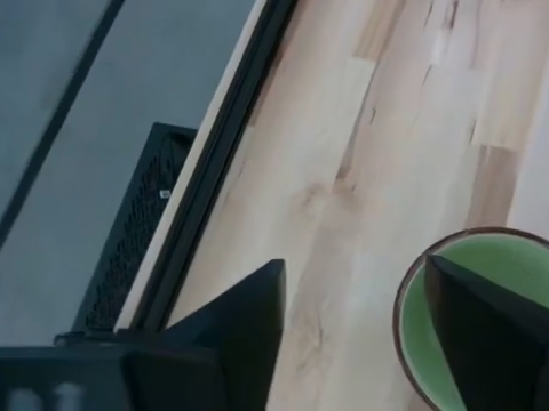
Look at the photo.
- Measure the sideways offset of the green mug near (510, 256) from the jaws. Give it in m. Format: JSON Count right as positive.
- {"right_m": 0.074}
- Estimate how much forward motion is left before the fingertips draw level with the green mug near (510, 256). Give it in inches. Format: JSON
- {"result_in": 2.0}
